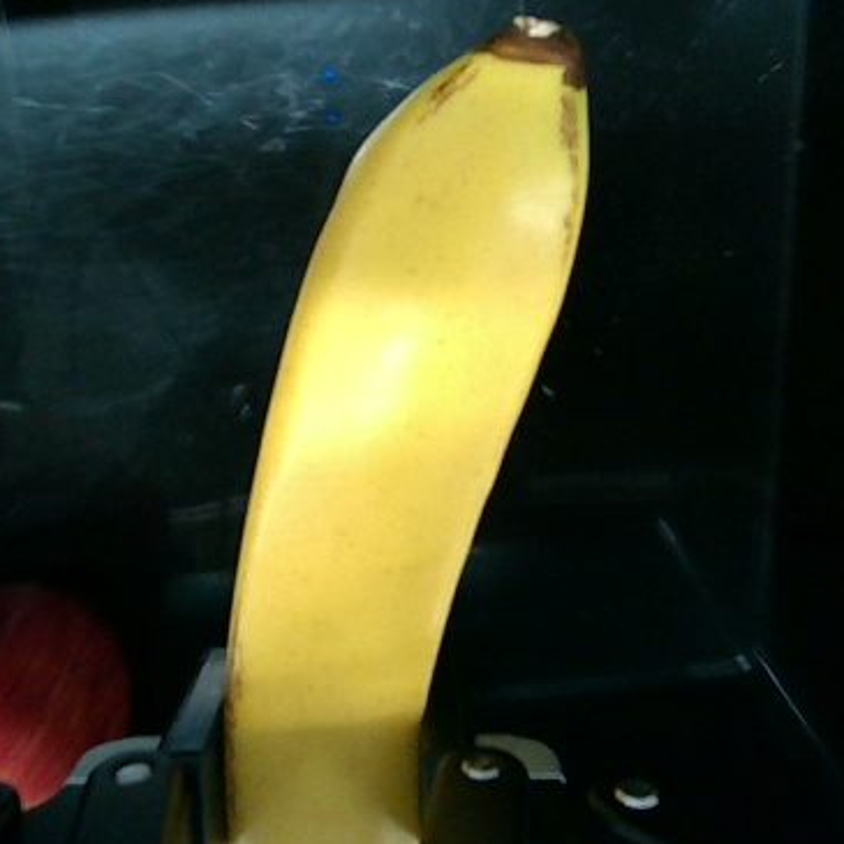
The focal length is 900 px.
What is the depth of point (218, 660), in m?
0.153
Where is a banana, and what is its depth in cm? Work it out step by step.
Location: (440, 264)
Edge pixels: (264, 428), (492, 489)
Size in pixels = sqrt((492 - 264)^2 + (489 - 428)^2) = 236 px
True size ≈ 3.0 cm
Depth = focal length * true size / size in pixels = 900 * 3.0 / 236 = 11.4 cm
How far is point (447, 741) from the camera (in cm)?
12.6
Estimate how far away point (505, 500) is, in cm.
25.7
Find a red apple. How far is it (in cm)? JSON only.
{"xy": [3, 680], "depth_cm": 21.4}
